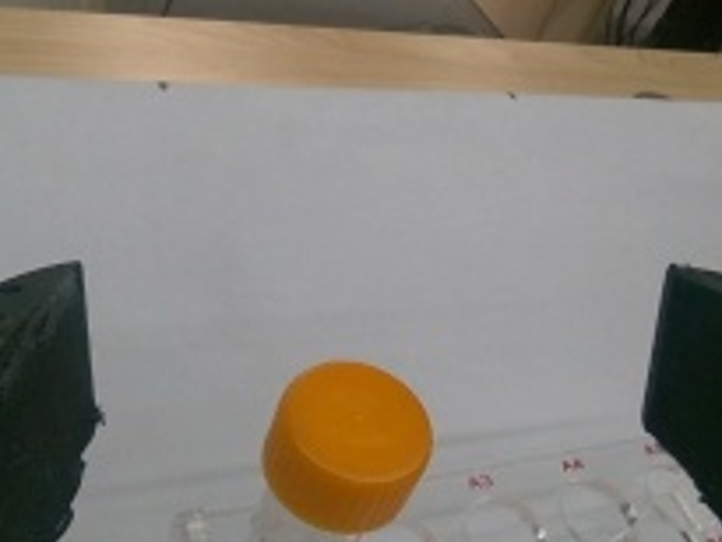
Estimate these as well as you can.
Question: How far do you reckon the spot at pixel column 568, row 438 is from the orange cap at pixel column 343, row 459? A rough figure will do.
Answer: 20 centimetres

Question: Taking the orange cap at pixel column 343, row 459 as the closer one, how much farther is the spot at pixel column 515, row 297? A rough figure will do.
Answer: 23 centimetres

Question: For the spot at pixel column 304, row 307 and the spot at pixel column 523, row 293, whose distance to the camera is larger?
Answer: the spot at pixel column 523, row 293

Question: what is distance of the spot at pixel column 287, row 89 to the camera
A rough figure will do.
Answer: 39 centimetres

